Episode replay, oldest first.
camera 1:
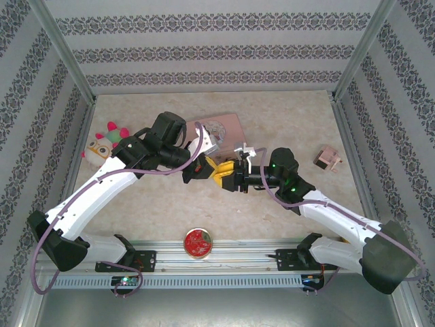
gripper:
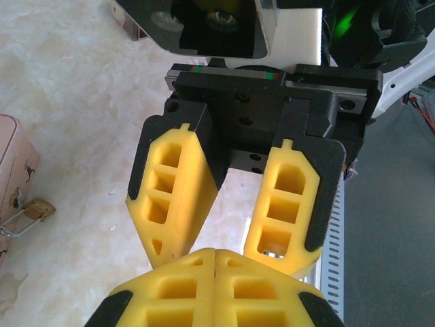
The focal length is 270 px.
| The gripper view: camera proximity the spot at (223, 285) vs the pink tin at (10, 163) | spot at (223, 285) |
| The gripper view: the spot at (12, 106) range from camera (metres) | 0.394 |
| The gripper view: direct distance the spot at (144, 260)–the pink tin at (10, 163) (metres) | 0.193 |
